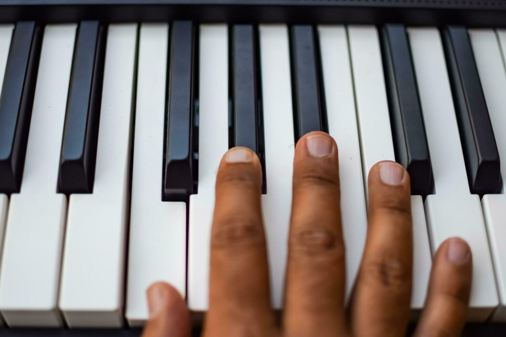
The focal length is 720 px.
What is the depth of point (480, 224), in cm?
29.6
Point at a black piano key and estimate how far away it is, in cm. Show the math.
Location: (180, 115)
Edges: (177, 199), (183, 21)
Apparent size = √((183 - 177)² + (199 - 21)²) = 178 px
Physical size ≈ 7.6 cm
Depth = focal length × physical size / apparent size = 720 × 7.6 / 178 = 30.7 cm
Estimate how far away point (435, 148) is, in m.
0.312
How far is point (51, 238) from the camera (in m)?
0.285
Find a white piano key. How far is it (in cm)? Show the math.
Location: (105, 200)
Edges: (87, 325), (127, 23)
Apparent size = √((127 - 87)² + (325 - 23)²) = 305 px
Physical size ≈ 12.3 cm
Depth = focal length × physical size / apparent size = 720 × 12.3 / 305 = 29.0 cm
